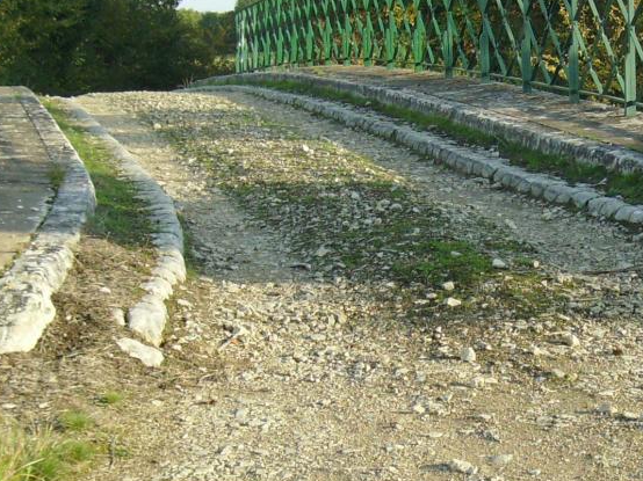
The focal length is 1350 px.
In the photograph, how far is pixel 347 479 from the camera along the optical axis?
4.13m

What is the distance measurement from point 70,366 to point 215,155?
19.8 feet

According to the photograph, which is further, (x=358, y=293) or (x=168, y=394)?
(x=358, y=293)

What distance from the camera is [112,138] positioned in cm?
1203

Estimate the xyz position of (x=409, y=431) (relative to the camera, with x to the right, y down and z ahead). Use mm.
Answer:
(295, 645, 4523)

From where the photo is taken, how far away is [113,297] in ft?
19.2

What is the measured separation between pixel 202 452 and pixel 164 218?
140 inches

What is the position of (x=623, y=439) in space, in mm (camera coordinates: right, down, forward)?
(977, 646, 4290)

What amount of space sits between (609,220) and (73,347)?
11.2 feet

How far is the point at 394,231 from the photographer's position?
24.5 feet

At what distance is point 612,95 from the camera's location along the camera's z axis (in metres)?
10.8

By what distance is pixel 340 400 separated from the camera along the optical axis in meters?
4.90

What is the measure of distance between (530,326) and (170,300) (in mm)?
1678

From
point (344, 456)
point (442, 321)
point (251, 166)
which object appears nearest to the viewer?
point (344, 456)

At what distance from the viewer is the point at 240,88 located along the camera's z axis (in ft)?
59.4

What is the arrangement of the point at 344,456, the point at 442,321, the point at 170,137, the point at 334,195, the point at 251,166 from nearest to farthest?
1. the point at 344,456
2. the point at 442,321
3. the point at 334,195
4. the point at 251,166
5. the point at 170,137

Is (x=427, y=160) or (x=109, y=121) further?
(x=109, y=121)

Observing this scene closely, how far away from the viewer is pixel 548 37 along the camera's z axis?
12.5 metres

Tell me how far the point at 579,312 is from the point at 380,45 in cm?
1210

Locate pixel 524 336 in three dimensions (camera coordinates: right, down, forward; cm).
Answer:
(83, 40, 549)

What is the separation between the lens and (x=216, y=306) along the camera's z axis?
625 centimetres

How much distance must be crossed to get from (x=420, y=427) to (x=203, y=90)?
14331 mm
